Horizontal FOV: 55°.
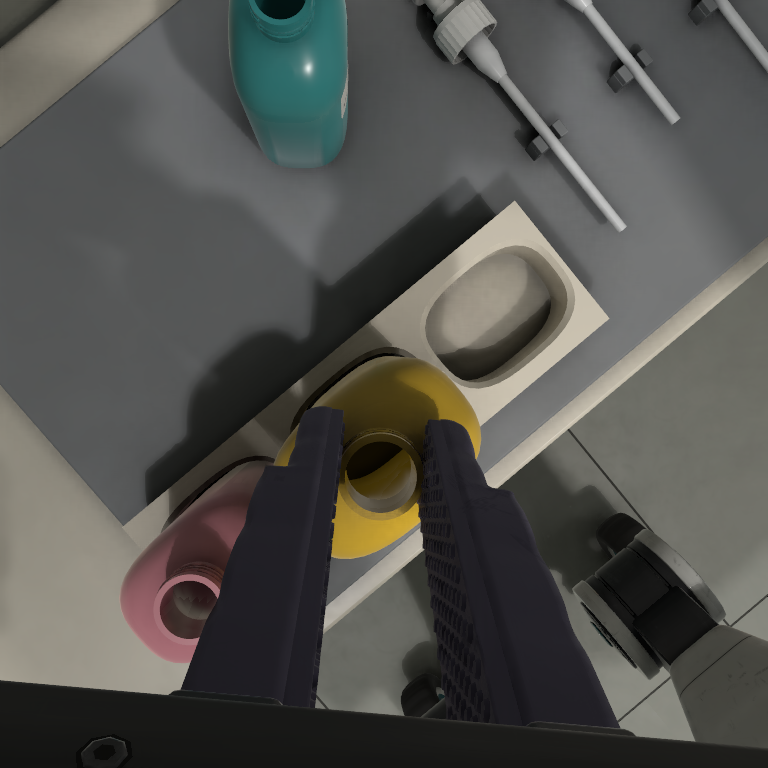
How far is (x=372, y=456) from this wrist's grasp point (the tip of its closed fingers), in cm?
15.3

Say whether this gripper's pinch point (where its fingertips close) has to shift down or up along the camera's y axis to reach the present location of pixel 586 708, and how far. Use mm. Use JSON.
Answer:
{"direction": "down", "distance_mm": 22}

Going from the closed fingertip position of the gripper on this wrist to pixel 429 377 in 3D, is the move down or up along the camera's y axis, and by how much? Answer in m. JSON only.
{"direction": "up", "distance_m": 0.022}

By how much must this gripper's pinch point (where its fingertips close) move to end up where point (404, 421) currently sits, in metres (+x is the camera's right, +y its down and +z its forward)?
(0.007, -0.009, 0.004)

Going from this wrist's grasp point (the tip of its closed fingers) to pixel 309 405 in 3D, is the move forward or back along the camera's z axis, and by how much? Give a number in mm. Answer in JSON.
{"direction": "forward", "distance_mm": 171}

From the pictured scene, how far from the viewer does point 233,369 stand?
384 millimetres

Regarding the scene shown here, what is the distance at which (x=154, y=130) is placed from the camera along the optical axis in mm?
377

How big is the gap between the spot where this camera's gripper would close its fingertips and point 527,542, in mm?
75

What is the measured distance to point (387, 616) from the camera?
1211mm

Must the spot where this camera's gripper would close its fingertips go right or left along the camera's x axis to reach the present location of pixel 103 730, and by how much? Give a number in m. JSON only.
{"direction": "left", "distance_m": 0.025}

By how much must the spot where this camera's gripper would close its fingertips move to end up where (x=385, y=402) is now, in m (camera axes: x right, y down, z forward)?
(0.001, -0.014, 0.005)

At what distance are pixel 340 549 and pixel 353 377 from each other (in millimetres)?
59

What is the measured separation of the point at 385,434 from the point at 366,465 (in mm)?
166

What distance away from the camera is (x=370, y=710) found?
1216 millimetres

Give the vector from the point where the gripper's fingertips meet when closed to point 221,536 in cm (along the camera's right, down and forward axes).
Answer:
(-5.6, 3.3, 4.9)

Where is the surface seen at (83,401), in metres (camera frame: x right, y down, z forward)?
(-0.155, 0.009, 0.381)

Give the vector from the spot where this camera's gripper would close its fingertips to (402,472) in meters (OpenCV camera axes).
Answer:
(0.009, 0.018, 0.101)

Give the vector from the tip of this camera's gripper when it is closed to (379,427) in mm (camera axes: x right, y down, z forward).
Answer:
(0, -7, -2)

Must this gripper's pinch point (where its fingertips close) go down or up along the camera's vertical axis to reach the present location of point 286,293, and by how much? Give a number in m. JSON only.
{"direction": "up", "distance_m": 0.067}
